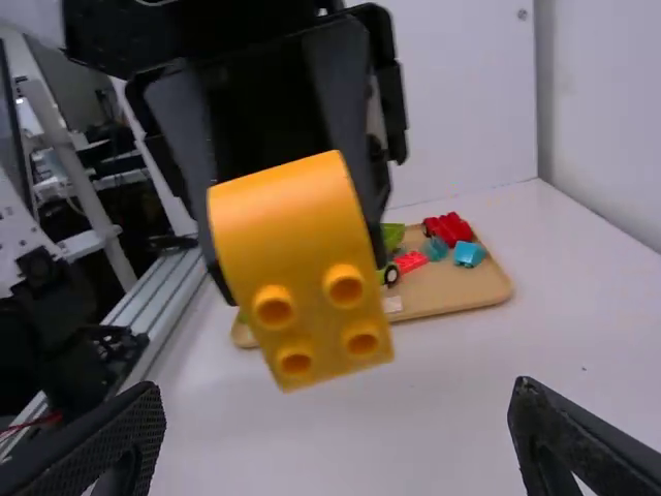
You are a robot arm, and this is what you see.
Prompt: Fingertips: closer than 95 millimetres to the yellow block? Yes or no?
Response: Yes.

